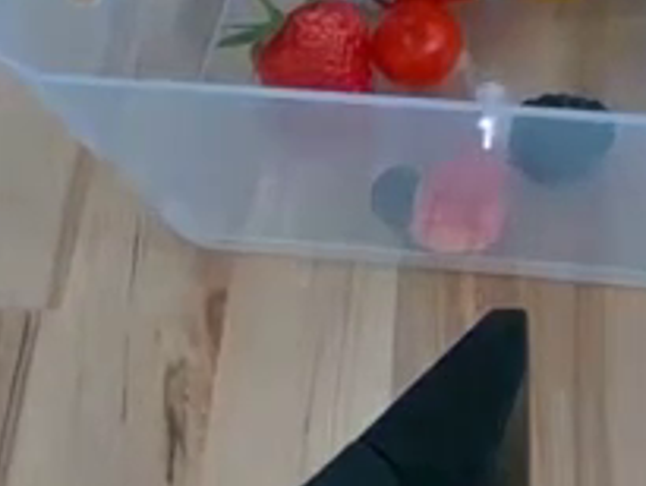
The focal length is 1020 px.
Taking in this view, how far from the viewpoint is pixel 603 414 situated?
0.242 m

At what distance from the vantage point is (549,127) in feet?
0.649

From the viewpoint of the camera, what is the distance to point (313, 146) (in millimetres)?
225

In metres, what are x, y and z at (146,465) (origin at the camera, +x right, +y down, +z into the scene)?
(-0.040, 0.052, 0.259)

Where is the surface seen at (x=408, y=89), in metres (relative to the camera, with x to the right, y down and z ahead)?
(0.025, -0.044, 0.293)

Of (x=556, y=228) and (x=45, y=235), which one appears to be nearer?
(x=556, y=228)

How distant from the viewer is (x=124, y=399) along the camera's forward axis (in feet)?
0.882

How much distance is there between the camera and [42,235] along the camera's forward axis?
298 mm

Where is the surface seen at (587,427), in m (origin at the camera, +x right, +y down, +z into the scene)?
(0.063, 0.044, 0.241)

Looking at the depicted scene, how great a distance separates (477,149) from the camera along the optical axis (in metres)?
0.213

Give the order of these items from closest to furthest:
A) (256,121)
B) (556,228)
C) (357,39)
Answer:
(256,121)
(556,228)
(357,39)

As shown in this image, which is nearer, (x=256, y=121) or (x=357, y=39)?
(x=256, y=121)

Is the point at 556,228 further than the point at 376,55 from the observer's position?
No

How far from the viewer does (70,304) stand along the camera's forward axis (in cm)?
28.5

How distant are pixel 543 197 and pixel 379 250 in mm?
55

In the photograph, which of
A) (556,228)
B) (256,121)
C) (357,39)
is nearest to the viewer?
(256,121)

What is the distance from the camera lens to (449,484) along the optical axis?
0.227ft

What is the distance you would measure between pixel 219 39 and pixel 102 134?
0.320 ft

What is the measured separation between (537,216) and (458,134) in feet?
0.127

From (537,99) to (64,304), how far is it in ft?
0.454

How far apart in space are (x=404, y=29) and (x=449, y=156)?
0.077 meters

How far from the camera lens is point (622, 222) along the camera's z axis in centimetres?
23.0

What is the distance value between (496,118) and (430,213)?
4.8cm
